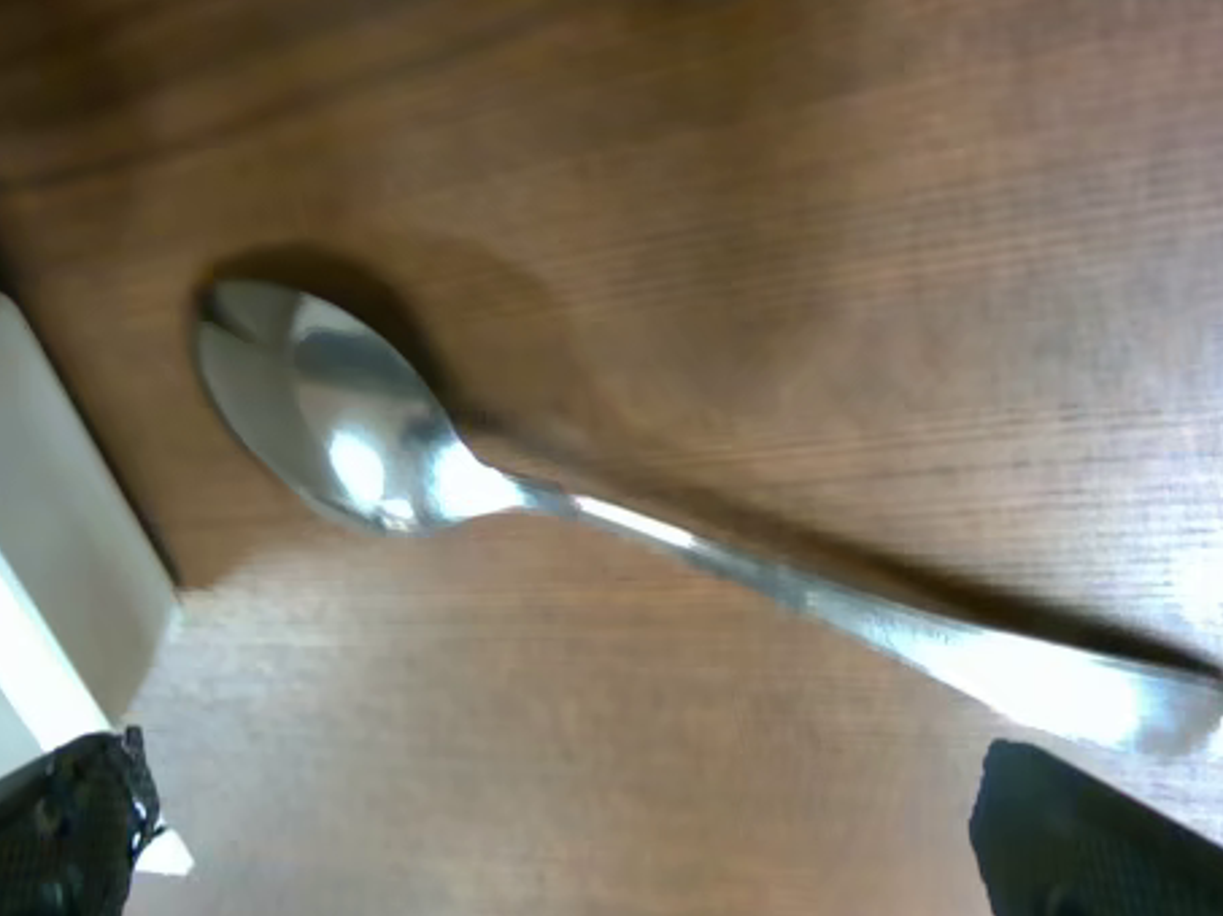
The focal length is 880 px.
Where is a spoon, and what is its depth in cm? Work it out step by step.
Position in the image: (322, 395)
Opposite edges: (198, 355), (1159, 753)
Size in pixels = sqrt((1159 - 198)^2 + (753 - 355)^2) = 1040 px
Actual size: about 18.0 cm
Distance = focal length * actual size / size in pixels = 880 * 18.0 / 1040 = 15.2 cm
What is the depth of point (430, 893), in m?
0.227
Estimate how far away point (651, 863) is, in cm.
19.7
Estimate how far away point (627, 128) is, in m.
0.125
